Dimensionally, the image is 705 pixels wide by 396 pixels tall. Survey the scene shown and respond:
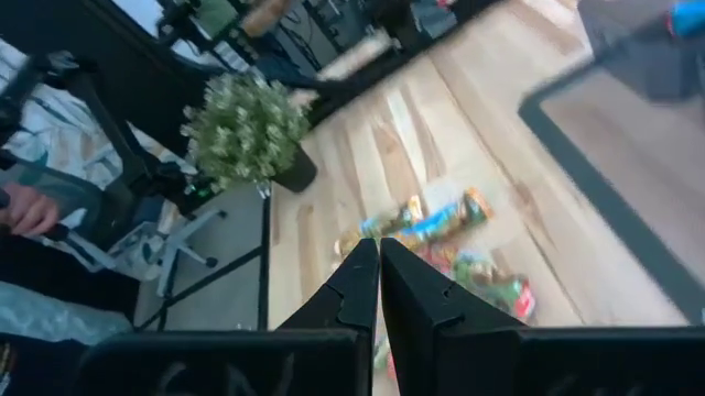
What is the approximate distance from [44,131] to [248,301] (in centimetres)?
181.7

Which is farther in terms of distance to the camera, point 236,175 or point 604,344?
point 236,175

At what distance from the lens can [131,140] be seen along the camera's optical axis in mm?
736

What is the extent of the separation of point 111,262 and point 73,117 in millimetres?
1224

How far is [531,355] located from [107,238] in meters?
2.317

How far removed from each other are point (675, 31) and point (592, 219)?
0.774ft

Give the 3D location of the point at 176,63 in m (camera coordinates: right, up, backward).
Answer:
(-0.290, 0.220, -0.596)

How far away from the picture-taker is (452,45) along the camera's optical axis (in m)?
0.614

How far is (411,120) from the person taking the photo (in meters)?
0.570

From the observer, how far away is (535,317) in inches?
12.66

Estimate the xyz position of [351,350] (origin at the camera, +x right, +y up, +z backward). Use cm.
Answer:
(0.0, -1.5, -3.4)

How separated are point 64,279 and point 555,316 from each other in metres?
2.596

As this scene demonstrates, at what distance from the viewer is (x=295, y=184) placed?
2.026 ft

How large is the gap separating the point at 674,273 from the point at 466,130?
27.6 centimetres

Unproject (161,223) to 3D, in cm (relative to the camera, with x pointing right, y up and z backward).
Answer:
(-128.8, -19.9, -243.9)

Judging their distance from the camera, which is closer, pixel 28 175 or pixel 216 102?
pixel 216 102

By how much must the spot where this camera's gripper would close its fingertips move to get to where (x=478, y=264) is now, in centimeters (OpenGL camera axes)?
(11.7, -5.1, -24.6)

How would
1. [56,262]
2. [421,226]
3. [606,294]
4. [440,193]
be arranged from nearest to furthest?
[606,294] → [421,226] → [440,193] → [56,262]

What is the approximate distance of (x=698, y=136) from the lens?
1.060ft

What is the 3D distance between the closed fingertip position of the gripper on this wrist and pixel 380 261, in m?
0.017

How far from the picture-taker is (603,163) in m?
0.360

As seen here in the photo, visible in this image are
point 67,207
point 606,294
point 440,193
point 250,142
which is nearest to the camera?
point 606,294

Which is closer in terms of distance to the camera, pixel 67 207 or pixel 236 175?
pixel 236 175

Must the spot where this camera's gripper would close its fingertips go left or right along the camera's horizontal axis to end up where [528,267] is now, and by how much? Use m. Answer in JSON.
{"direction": "right", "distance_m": 0.164}

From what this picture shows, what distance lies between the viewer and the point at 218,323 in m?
1.908

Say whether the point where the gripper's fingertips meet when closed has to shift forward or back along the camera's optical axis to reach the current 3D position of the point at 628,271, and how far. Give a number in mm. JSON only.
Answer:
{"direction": "forward", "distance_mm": 191}

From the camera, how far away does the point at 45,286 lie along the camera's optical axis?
1.963 m
